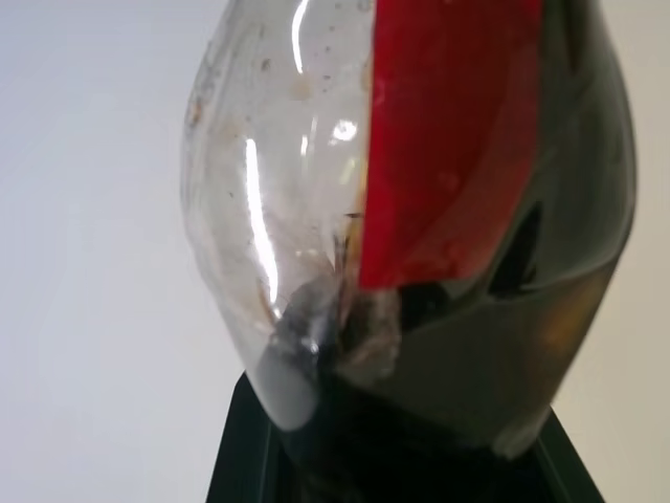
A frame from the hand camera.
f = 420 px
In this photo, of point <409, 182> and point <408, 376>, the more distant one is point <409, 182>.
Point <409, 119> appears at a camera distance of 0.132 metres.
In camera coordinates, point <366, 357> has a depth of 0.073 metres.
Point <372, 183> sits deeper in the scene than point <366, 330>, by 0.047 metres.
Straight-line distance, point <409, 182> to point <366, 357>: 0.073 metres.
